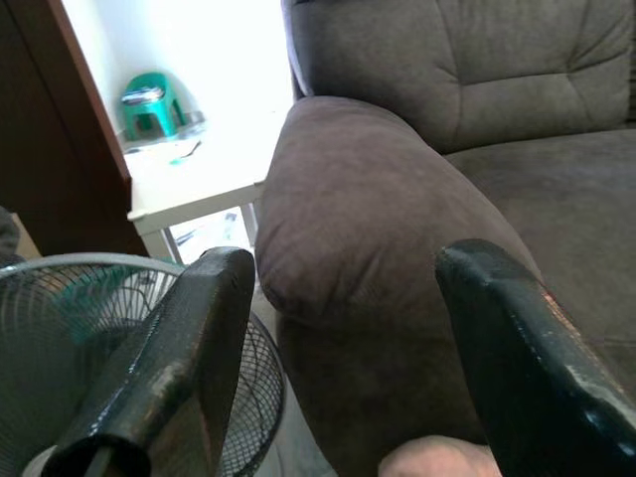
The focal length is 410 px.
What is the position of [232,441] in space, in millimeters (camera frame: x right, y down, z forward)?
(-95, 225, 434)

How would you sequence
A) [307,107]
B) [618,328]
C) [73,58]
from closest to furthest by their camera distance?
1. [618,328]
2. [307,107]
3. [73,58]

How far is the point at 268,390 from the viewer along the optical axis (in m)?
0.434

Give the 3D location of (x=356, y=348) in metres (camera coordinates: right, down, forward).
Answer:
(0.034, 0.107, 0.376)

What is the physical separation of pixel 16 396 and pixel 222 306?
0.363 metres

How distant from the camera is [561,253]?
46.0 centimetres

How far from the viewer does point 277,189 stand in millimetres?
416

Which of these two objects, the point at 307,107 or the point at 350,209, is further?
the point at 307,107

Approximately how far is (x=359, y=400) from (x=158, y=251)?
694 millimetres

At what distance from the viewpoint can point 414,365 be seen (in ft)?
1.325

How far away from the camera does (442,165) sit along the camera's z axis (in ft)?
1.523

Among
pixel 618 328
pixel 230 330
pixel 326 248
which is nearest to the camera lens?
pixel 230 330

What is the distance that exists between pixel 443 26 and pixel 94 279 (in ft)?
2.396

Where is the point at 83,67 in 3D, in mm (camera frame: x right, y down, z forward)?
(-593, -418, 1017)

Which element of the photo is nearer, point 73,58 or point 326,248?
point 326,248

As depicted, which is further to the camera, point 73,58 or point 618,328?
point 73,58

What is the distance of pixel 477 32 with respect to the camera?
76.5 centimetres

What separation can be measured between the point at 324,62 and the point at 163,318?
2.575ft

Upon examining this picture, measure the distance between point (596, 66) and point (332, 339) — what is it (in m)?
0.831

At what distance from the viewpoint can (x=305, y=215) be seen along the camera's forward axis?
347mm

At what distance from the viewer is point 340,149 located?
454 mm

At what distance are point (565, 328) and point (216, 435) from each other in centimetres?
6.1

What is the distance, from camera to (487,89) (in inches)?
31.01
